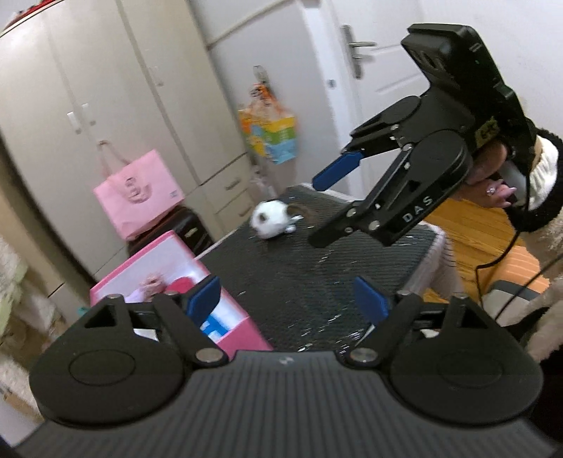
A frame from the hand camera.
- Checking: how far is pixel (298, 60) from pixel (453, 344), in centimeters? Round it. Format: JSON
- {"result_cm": 97}
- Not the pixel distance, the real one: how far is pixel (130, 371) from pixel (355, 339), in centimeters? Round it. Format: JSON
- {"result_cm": 32}
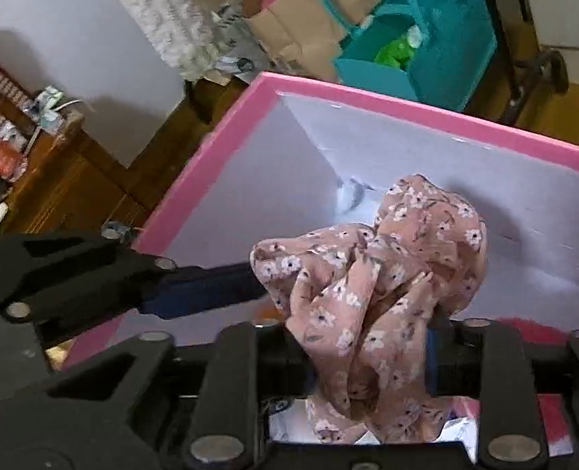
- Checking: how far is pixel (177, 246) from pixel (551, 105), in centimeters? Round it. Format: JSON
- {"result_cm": 104}
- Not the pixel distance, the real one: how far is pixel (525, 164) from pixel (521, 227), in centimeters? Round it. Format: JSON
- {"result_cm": 5}
